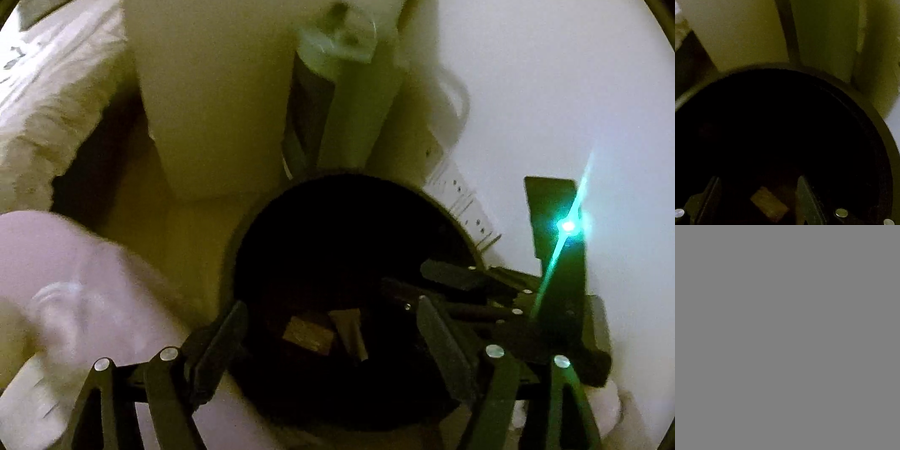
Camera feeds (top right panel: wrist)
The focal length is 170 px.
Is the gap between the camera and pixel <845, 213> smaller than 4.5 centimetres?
No.

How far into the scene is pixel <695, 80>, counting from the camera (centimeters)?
About 89.7 centimetres.

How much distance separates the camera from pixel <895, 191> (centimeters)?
About 12.0 centimetres.

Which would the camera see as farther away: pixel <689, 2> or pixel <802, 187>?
Pixel <689, 2>.

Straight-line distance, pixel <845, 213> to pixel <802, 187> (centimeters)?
About 3.9 centimetres.

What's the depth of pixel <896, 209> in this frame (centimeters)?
About 11.0 centimetres.

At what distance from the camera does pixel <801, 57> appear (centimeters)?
About 39.4 centimetres.

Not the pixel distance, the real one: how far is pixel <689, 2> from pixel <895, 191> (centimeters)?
About 65.3 centimetres.

